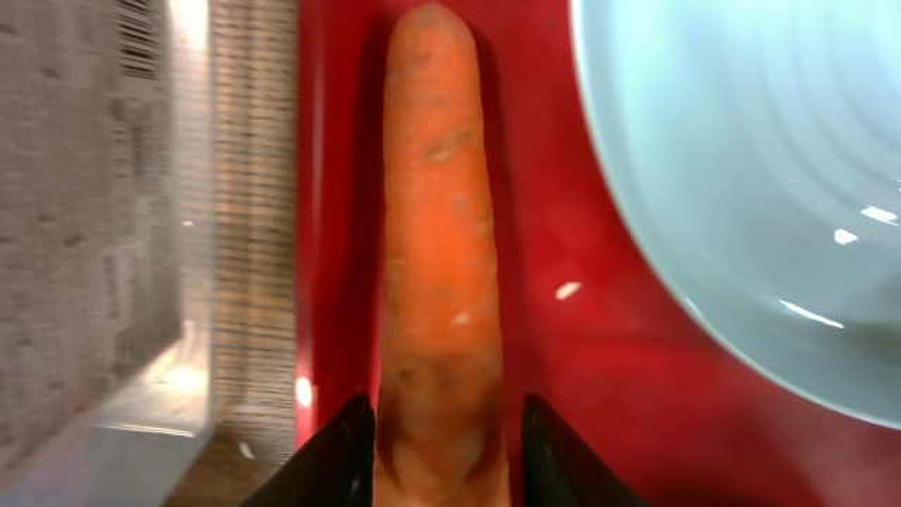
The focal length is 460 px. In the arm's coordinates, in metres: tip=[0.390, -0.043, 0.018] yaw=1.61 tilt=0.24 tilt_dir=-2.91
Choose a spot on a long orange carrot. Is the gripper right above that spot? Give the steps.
Long orange carrot: pixel (439, 441)
Going straight down, the gripper lands at: (446, 416)
Error right in the image ≈ 0.000 m
Error up in the image ≈ 0.005 m (as if seen from straight overhead; perspective puts the point's pixel below the landing spot)
Image right, in the arm's axes = (cos(yaw), sin(yaw)) = (cos(1.61), sin(1.61)) = (-0.039, 0.999)
Image up, in the arm's axes = (-sin(yaw), cos(yaw)) = (-0.999, -0.039)
Move = error right × image right + error up × image up = 0.000 × (-0.039, 0.999) + 0.005 × (-0.999, -0.039) = (-0.005, 0.000) m
Target = tip + move = (0.390, -0.043) + (-0.005, 0.000) = (0.385, -0.043) m
Distance to move = √((-0.005)² + 0.000²) = 0.005 m
Lined up (within 0.02 m)? 0.005 < 0.02, so yes
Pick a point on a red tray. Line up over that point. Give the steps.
Red tray: pixel (711, 441)
Going straight down, the gripper lands at: (446, 416)
Error right in the image ≈ 0.070 m
Error up in the image ≈ -0.022 m
Image right, in the arm's axes = (cos(yaw), sin(yaw)) = (cos(1.61), sin(1.61)) = (-0.039, 0.999)
Image up, in the arm's axes = (-sin(yaw), cos(yaw)) = (-0.999, -0.039)
Move = error right × image right + error up × image up = 0.070 × (-0.039, 0.999) + (-0.022) × (-0.999, -0.039) = (0.019, 0.071) m
Target = tip + move = (0.390, -0.043) + (0.019, 0.071) = (0.409, 0.028) m
Distance to move = √(0.019² + 0.071²) = 0.073 m
Lined up before moving (within 0.02 m)? 0.073 ≥ 0.02, so no
